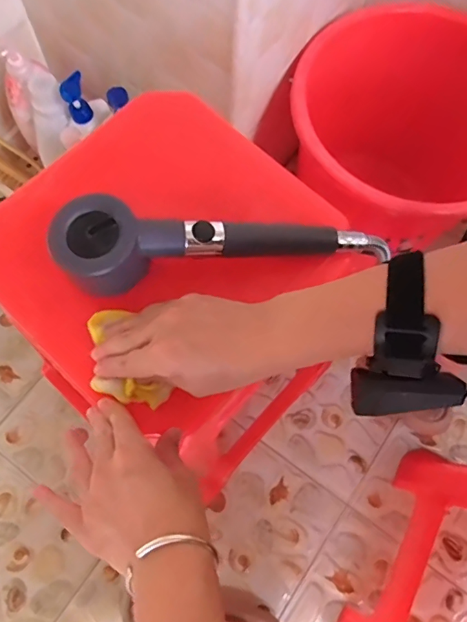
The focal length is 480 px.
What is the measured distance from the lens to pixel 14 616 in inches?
31.06

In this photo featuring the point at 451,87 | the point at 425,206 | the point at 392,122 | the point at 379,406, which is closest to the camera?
the point at 379,406

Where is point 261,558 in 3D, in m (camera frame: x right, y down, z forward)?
(0.048, 0.430, 0.835)

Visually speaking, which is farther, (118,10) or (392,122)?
(392,122)

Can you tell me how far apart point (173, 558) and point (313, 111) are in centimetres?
90.6

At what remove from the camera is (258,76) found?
0.673m

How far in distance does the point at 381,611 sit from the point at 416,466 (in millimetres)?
264

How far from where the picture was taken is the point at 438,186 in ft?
3.375

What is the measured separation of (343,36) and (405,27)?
0.334ft

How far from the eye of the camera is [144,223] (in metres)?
0.382

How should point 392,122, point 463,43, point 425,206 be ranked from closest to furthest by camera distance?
1. point 425,206
2. point 463,43
3. point 392,122

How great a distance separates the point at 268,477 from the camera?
2.867 ft

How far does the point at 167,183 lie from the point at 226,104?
296 millimetres

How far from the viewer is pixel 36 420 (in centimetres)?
88.5

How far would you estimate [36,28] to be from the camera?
0.872 m

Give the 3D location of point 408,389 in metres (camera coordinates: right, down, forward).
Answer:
(0.115, 0.052, 0.315)

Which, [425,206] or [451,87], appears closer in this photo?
[425,206]

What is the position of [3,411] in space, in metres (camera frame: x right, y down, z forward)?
(-0.427, 0.188, 0.894)

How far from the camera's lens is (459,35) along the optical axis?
2.491 ft

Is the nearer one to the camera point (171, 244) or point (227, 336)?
point (227, 336)

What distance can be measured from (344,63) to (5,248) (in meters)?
0.717

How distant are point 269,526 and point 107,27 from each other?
86.2 centimetres

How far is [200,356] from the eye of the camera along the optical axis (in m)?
0.330
